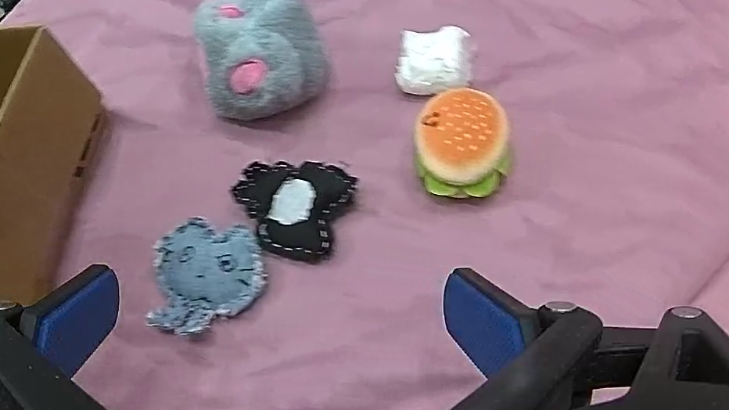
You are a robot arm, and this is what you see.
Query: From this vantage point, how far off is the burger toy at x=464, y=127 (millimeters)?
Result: About 289 mm.
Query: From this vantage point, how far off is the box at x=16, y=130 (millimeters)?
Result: About 305 mm.
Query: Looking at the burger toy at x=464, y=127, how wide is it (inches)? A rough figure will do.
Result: 2 in
